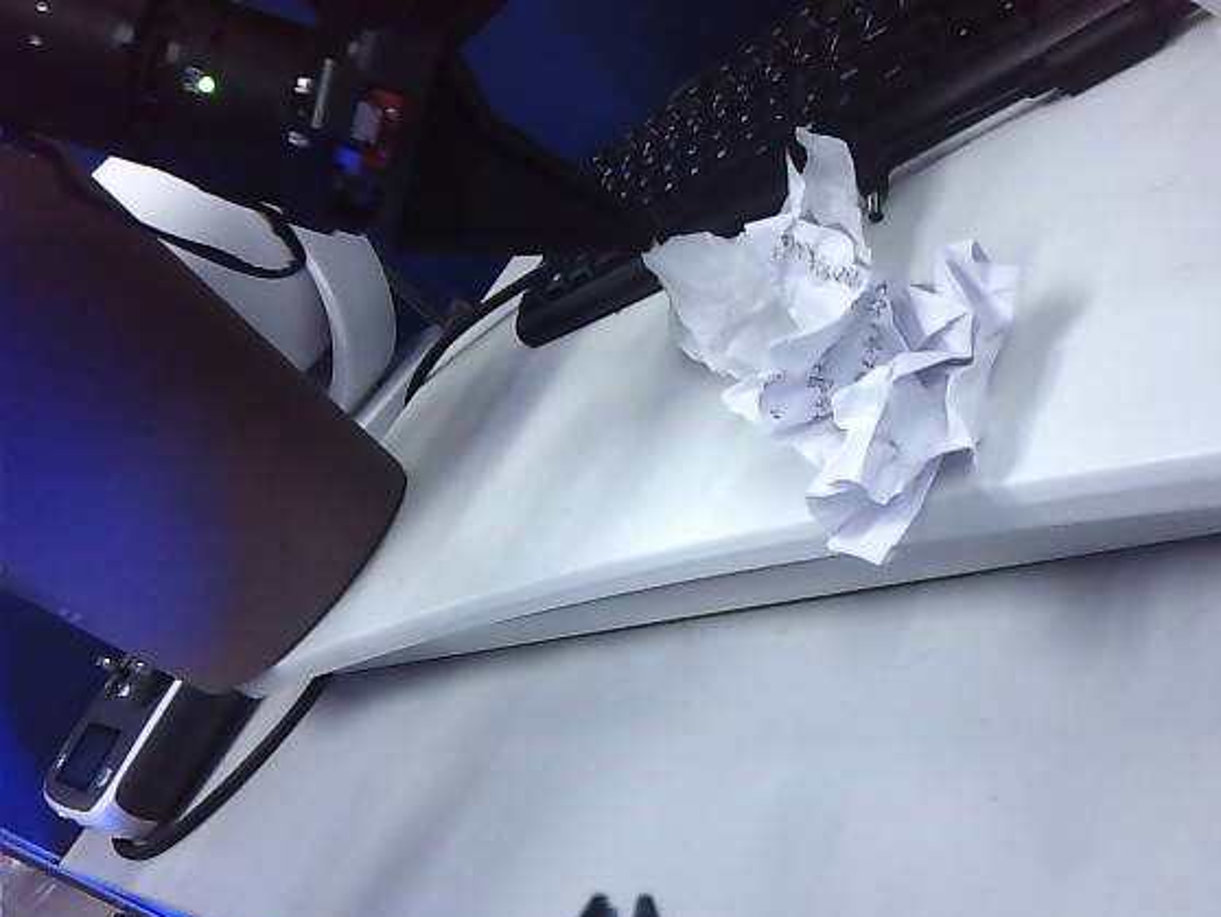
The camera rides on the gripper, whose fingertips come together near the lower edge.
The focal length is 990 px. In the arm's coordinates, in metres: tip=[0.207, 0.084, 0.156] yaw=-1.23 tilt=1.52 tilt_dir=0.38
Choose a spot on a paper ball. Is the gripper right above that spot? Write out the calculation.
Paper ball: pixel (845, 351)
Spot straight below the gripper: below the picture
Error right in the picture ≈ 0.014 m
Error up in the picture ≈ 0.180 m
Picture right, in the arm's axes = (cos(yaw), sin(yaw)) = (cos(-1.23), sin(-1.23)) = (0.334, -0.942)
Picture up, in the arm's axes = (-sin(yaw), cos(yaw)) = (0.942, 0.334)
Move = error right × picture right + error up × picture up = 0.014 × (0.334, -0.942) + 0.180 × (0.942, 0.334) = (0.174, 0.047) m
Goal = tip + move = (0.207, 0.084) + (0.174, 0.047) = (0.381, 0.131) m
Distance to move = √(0.174² + 0.047²) = 0.180 m
Lined up (within 0.02 m)? 0.180 ≥ 0.02, so no
